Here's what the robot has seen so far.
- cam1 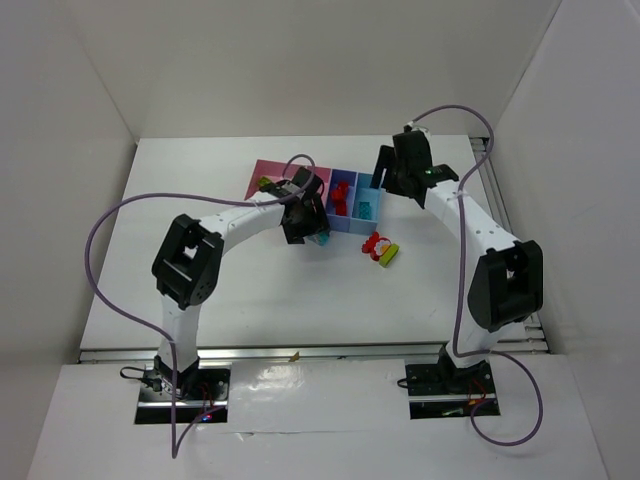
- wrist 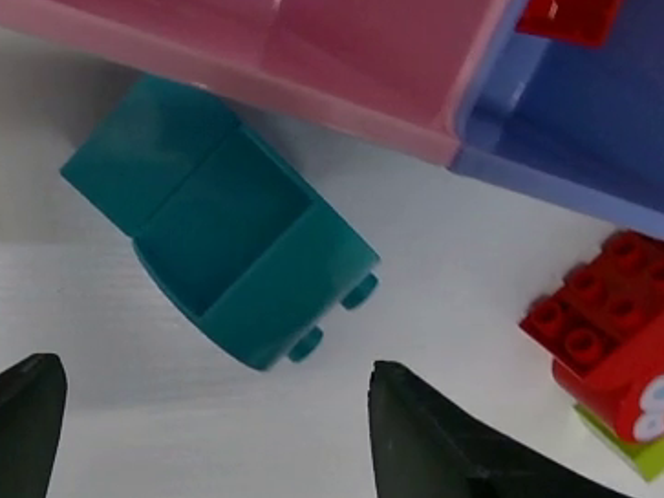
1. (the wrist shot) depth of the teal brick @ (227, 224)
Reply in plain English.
Relative to the camera, the teal brick @ (227, 224) sits at a depth of 130 mm.
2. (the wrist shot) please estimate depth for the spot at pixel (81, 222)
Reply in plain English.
The spot at pixel (81, 222) lies at roughly 168 mm from the camera.
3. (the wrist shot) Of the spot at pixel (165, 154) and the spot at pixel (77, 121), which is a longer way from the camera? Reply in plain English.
Between the spot at pixel (165, 154) and the spot at pixel (77, 121), the more distant from the lens is the spot at pixel (77, 121).
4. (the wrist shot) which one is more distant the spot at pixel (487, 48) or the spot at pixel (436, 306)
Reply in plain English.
Comparing the spot at pixel (436, 306) and the spot at pixel (487, 48), the more distant object is the spot at pixel (436, 306).
